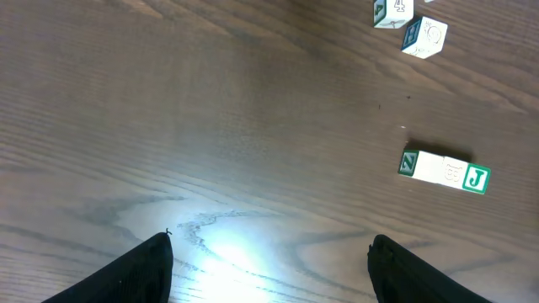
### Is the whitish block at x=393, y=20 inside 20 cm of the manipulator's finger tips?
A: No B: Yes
A

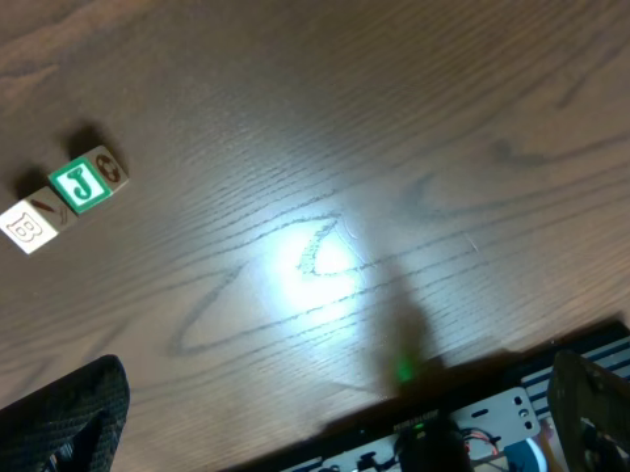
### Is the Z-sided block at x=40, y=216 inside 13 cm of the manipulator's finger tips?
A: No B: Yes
A

